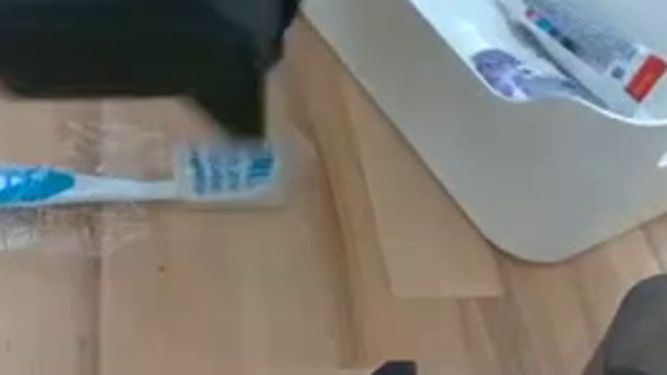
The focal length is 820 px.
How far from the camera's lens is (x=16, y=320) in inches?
9.69

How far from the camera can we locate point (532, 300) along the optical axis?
0.28 metres

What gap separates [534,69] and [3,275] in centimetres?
22.4

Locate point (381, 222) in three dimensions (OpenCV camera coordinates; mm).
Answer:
(18, 13, 297)

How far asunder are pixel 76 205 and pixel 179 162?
1.53 inches

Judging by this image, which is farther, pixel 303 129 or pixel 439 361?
pixel 303 129

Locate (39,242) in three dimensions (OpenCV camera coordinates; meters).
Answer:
(-0.089, 0.018, 0.266)

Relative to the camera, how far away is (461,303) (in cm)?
27.9

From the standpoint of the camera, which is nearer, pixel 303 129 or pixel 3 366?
pixel 3 366

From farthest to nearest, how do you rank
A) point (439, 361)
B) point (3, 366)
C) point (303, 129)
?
point (303, 129) > point (439, 361) > point (3, 366)

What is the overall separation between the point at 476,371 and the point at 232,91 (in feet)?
0.45

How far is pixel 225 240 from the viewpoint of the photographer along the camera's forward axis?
28.0 cm

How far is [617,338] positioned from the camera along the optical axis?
0.613 ft

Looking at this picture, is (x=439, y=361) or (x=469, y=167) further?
(x=469, y=167)

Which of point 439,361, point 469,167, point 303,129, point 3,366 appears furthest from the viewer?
point 303,129

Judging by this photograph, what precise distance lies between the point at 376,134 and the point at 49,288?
135 mm

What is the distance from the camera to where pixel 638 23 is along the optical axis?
345mm

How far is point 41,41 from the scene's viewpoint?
0.16m

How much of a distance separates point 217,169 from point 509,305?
11.4cm

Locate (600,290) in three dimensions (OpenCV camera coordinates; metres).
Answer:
(0.101, 0.039, 0.295)

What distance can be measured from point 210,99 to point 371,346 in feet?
0.39

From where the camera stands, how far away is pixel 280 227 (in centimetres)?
28.7

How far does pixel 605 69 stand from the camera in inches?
13.88
